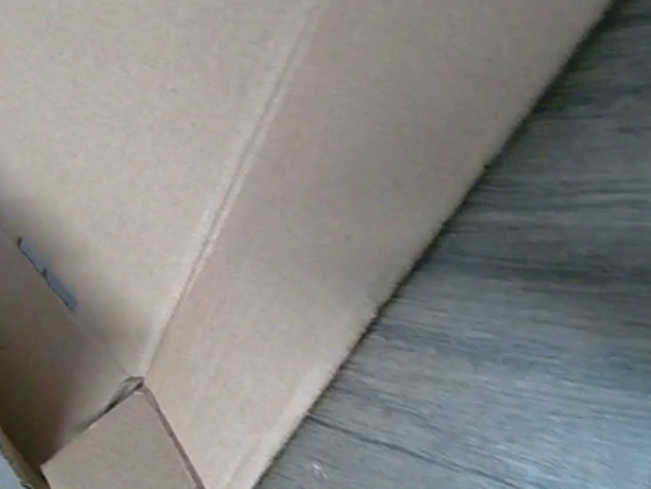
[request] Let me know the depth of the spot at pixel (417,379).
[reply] 12.3 cm
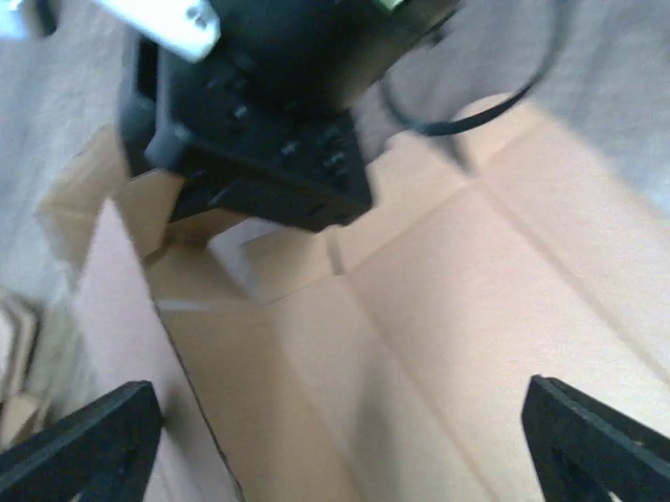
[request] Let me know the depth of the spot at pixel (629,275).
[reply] 20.0 cm
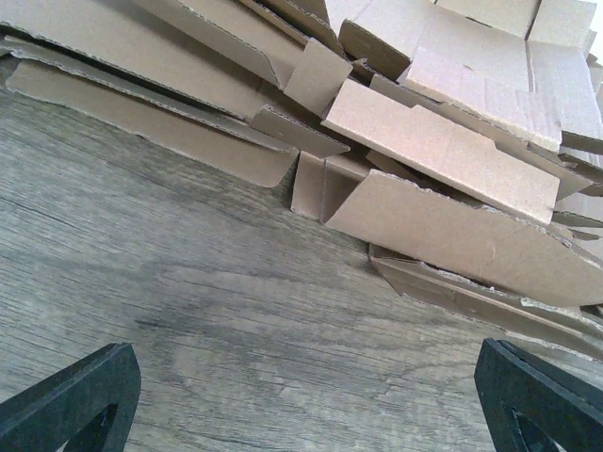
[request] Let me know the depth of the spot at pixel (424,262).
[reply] 23.0 cm
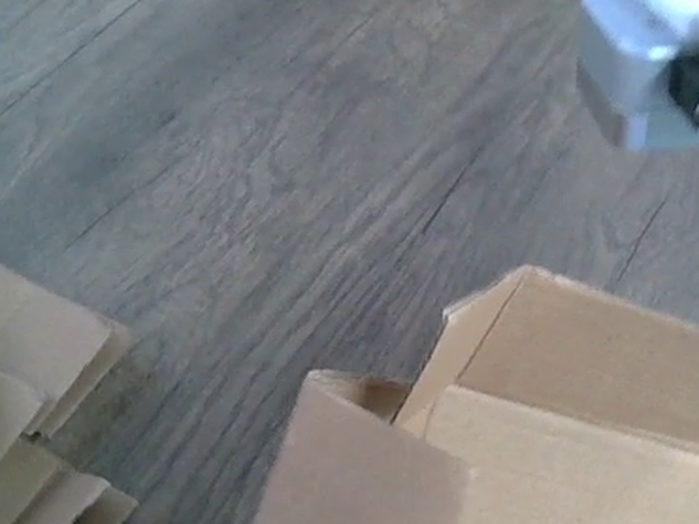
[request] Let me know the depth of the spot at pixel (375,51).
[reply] 46.9 cm
